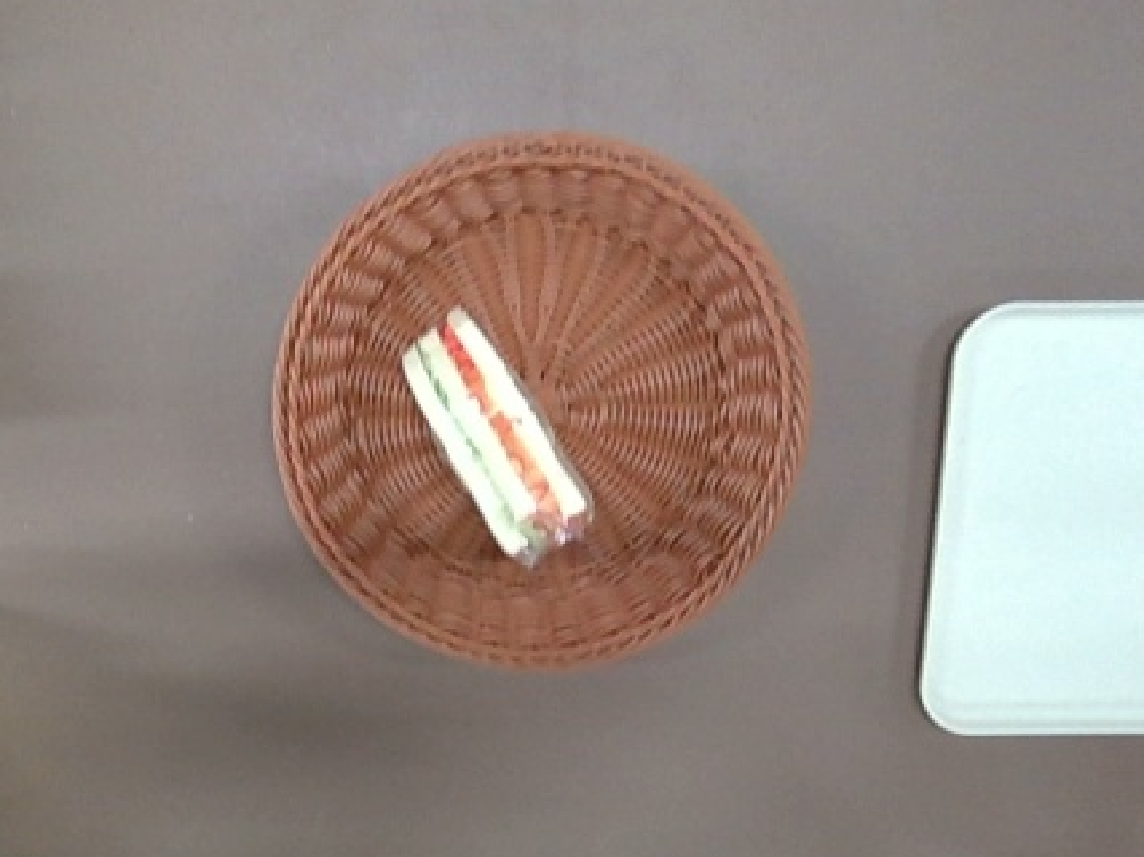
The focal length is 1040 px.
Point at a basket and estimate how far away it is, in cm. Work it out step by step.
Location: (628, 293)
Endpoints: (274, 400), (807, 400)
Size in pixels = 807 - 274 = 533 px
Real size ≈ 28.9 cm
Depth = focal length * real size / size in pixels = 1040 * 28.9 / 533 = 56.4 cm
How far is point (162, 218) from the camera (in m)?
0.602
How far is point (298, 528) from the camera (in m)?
0.643
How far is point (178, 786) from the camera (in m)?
0.685
